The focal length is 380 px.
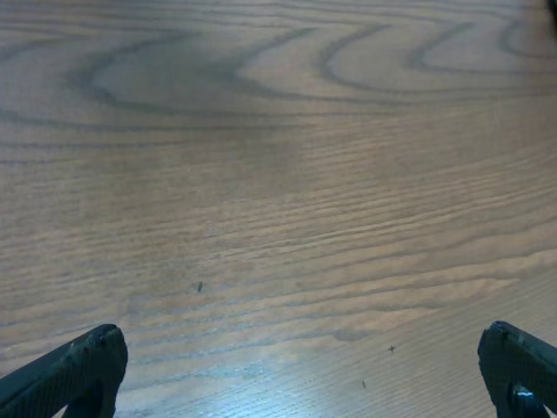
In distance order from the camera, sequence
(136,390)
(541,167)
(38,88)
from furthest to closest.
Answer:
1. (541,167)
2. (38,88)
3. (136,390)

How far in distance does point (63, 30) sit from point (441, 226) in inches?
14.33

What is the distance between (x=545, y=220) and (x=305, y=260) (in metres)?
0.281

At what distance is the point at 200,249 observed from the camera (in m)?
0.297

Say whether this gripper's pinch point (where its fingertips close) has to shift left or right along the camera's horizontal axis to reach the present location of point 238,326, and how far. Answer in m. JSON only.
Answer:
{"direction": "left", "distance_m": 0.036}

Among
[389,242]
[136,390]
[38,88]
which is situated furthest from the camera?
[389,242]

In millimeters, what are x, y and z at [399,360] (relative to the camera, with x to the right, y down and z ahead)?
(106, 132, 320)

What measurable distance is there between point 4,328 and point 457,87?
1.469ft

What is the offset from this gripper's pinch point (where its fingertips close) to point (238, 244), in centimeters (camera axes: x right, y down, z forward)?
(-3.7, -0.6, 21.0)

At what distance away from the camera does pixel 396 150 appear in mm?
358

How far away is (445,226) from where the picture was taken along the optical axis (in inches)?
14.00

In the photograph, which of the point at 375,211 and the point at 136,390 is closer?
the point at 136,390

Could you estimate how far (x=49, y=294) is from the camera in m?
0.267

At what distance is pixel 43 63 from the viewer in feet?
0.966

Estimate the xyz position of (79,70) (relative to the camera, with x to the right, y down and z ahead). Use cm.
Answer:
(-15.3, -10.7, 30.0)

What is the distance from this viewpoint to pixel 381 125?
359mm

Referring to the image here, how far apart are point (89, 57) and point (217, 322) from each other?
0.228 m

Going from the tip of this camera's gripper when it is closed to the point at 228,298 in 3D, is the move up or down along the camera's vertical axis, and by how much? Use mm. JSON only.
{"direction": "down", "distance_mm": 36}

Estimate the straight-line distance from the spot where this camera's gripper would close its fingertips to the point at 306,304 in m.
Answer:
0.220

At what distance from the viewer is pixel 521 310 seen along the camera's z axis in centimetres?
36.0

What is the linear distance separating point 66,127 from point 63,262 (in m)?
0.100

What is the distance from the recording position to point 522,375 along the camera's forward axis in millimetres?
75

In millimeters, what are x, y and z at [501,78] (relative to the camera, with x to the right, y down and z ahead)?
(256, -150, 412)

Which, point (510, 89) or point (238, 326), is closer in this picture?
point (238, 326)

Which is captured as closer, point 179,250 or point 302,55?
point 179,250

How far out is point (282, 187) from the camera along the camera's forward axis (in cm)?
32.3

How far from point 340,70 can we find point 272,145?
0.351ft
